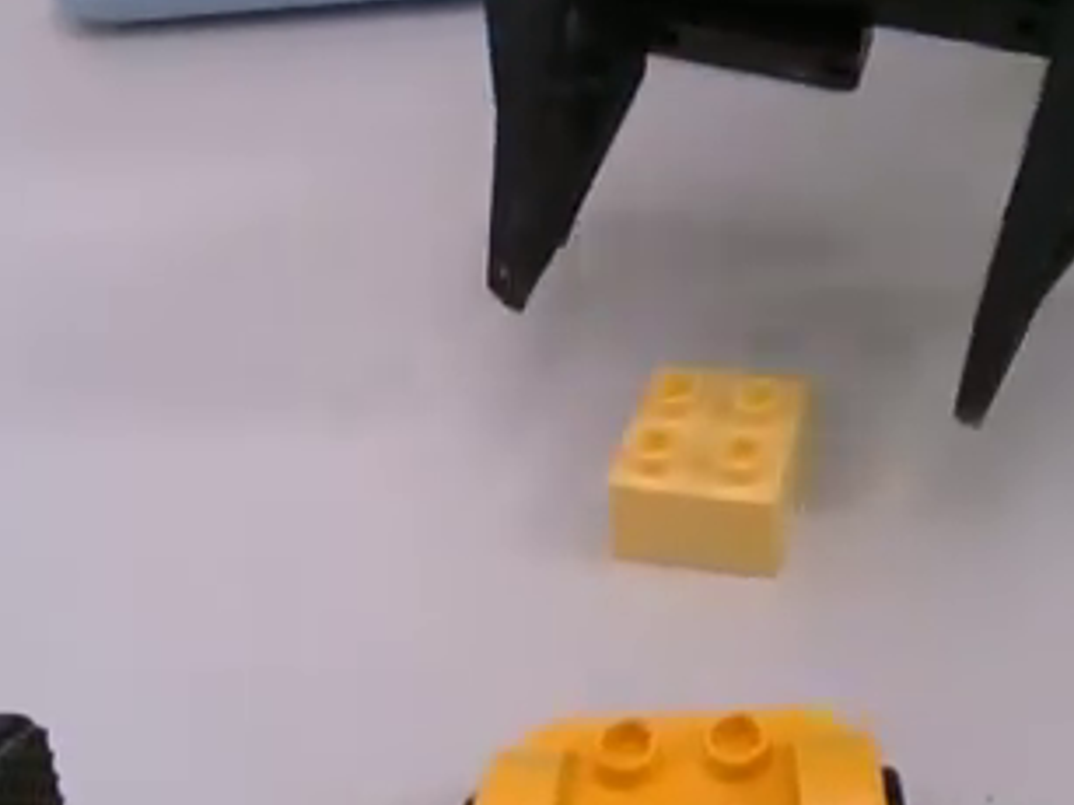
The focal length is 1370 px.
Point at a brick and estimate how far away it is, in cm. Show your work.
Position in the image: (711, 467)
Edges: (698, 569), (717, 370)
Size in the image = √((717 - 698)² + (569 - 370)²) = 200 px
True size ≈ 3.9 cm
Depth = focal length × true size / size in the image = 1370 × 3.9 / 200 = 26.7 cm
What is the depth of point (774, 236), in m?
0.349
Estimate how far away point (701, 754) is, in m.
0.200
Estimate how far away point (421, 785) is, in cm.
22.2
